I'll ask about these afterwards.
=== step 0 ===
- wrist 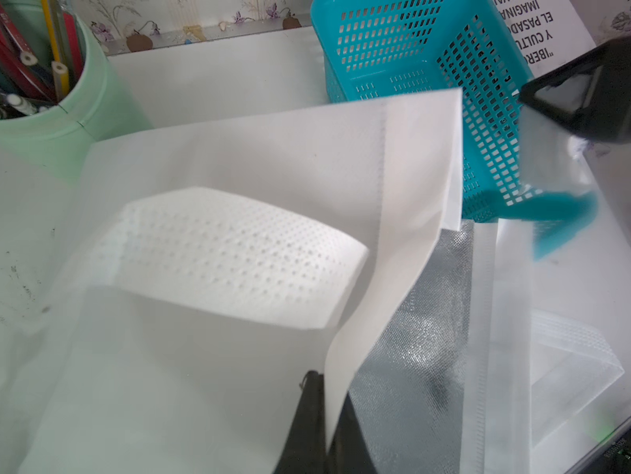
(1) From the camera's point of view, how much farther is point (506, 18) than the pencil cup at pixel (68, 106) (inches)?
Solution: 7.6 inches
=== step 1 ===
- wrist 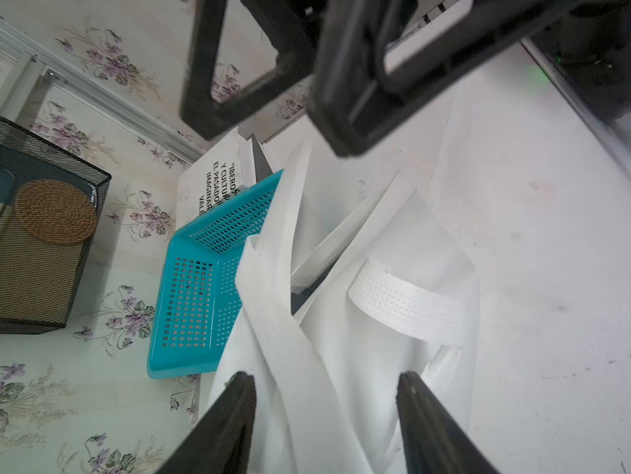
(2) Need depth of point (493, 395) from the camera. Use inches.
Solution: 10.8 inches
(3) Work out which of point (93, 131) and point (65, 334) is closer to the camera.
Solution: point (65, 334)
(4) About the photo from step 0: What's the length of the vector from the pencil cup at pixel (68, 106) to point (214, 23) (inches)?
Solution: 12.3 inches
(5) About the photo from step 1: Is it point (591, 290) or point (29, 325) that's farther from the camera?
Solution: point (29, 325)
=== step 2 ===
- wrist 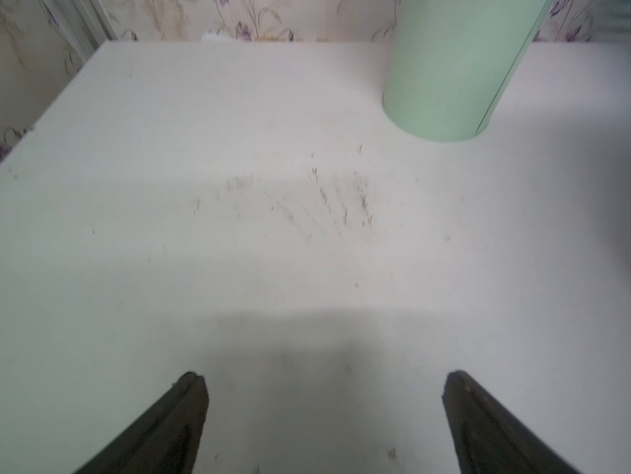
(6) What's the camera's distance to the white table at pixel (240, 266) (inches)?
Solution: 6.9 inches
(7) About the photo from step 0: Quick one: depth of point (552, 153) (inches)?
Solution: 9.4 inches
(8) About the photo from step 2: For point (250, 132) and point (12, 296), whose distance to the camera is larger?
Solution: point (250, 132)
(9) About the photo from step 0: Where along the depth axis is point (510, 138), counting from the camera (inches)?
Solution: 14.3 inches
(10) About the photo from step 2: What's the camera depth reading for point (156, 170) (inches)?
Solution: 8.7 inches
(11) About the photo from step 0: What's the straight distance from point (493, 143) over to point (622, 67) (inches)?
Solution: 8.7 inches
